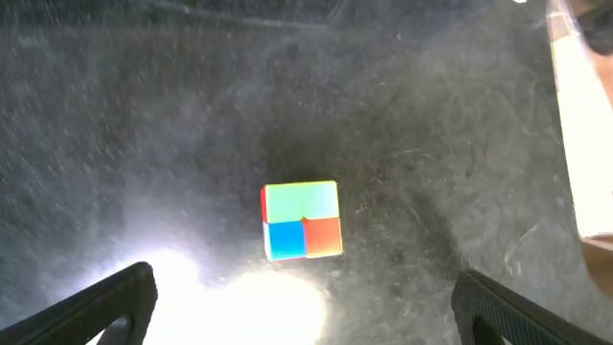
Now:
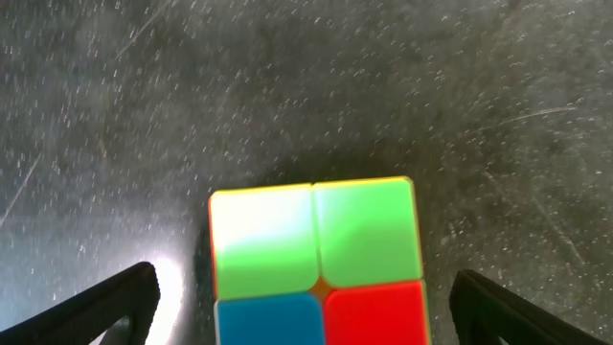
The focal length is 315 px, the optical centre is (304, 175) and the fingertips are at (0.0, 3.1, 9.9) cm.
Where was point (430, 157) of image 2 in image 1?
[351, 172]
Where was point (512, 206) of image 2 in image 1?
[389, 196]
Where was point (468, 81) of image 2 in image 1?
[371, 136]
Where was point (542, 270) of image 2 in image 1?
[402, 226]
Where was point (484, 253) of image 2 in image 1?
[375, 217]
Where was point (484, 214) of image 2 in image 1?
[376, 199]
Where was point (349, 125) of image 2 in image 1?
[313, 155]
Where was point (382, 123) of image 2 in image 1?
[329, 155]
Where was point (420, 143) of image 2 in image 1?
[347, 165]
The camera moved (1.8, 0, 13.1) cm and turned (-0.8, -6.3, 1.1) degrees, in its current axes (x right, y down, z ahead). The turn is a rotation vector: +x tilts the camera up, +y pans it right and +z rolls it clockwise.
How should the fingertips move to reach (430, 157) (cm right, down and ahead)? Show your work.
Same point in image 1: (351, 172)
Lens distortion: small
Without the rotation = (351, 172) rotated by (0.8, 6.3, -1.1) degrees = (387, 166)
Disparity in x = 387 - 430 = -43 px
Pixels from centre = 387 - 304 = 83 px
Depth = (focal length * move right - pixels from centre * move ahead) / disparity = (315 * 1.8 - 83 * 13.1) / (-43) = (567 - 1087.3) / (-43) = -520.3 / (-43) = 12.1 cm
Right of the camera = (x - centre x) * depth / focal length = (430 - 304) * 12.1 / 315 = 4.8 cm
Down from the camera = (y - centre y) * depth / focal length = (157 - 175) * 12.1 / 315 = -0.7 cm
From the fingertips = (right, down, depth) - fingertips = (4.8, -0.7, 12.1) - (0.0, 3.1, 9.9) = (4.8, -3.8, 2.2) cm
Would the fingertips close on that exact spot? no
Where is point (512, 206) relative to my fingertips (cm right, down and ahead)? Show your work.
Same point in image 1: (389, 196)
Lens distortion: small
Without the rotation = (389, 196) rotated by (0.8, 6.3, -1.1) degrees = (428, 190)
Disparity in x = 428 - 512 = -84 px
Pixels from centre = 428 - 304 = 124 px
Depth = (focal length * move right - pixels from centre * move ahead) / disparity = (315 * 1.8 - 124 * 13.1) / (-84) = (567 - 1624.4) / (-84) = -1057.4 / (-84) = 12.6 cm
Right of the camera ~ 8.5 cm
Down from the camera ~ 1.2 cm
From the fingertips = (right, down, depth) - fingertips = (8.5, 1.2, 12.6) - (0.0, 3.1, 9.9) = (8.5, -1.9, 2.7) cm
Would the fingertips close on that exact spot? no
